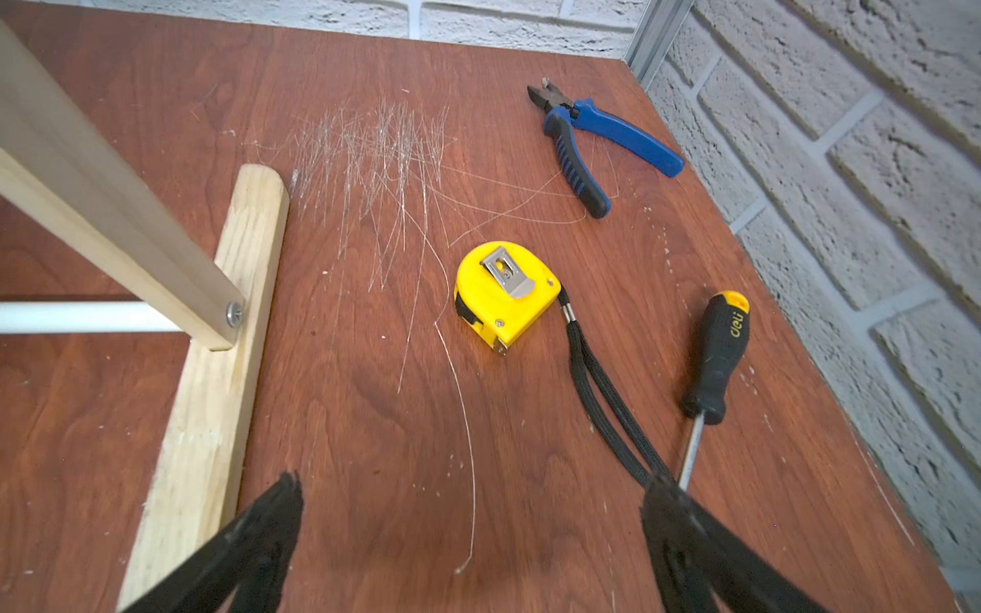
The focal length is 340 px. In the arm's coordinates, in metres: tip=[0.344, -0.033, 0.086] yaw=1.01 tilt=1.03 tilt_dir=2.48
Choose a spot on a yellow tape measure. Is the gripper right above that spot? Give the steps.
Yellow tape measure: at (504, 297)
Going straight down, the gripper lands at: (448, 510)
Gap right in the picture ≈ 0.025 m
Gap up in the picture ≈ 0.098 m
Picture right, in the arm's axes = (cos(yaw), sin(yaw)) = (cos(1.01), sin(1.01)) = (0.532, 0.847)
Picture up, in the arm's axes = (-sin(yaw), cos(yaw)) = (-0.847, 0.532)
Move = gap right × picture right + gap up × picture up = 0.025 × (0.532, 0.847) + 0.098 × (-0.847, 0.532) = (-0.070, 0.073) m
Target = tip + move = (0.344, -0.033) + (-0.070, 0.073) = (0.274, 0.040) m
Length of the move = √((-0.070)² + 0.073²) = 0.101 m
Lined up (within 0.02 m)? 0.101 ≥ 0.02, so no
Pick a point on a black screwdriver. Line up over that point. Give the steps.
Black screwdriver: at (716, 356)
Going straight down, the gripper lands at: (448, 510)
Gap right in the picture ≈ 0.160 m
Gap up in the picture ≈ 0.079 m
Picture right, in the arm's axes = (cos(yaw), sin(yaw)) = (cos(1.01), sin(1.01)) = (0.532, 0.847)
Picture up, in the arm's axes = (-sin(yaw), cos(yaw)) = (-0.847, 0.532)
Move = gap right × picture right + gap up × picture up = 0.160 × (0.532, 0.847) + 0.079 × (-0.847, 0.532) = (0.018, 0.178) m
Target = tip + move = (0.344, -0.033) + (0.018, 0.178) = (0.362, 0.145) m
Length of the move = √(0.018² + 0.178²) = 0.179 m
Already lined up (within 0.02 m)? 0.179 ≥ 0.02, so no
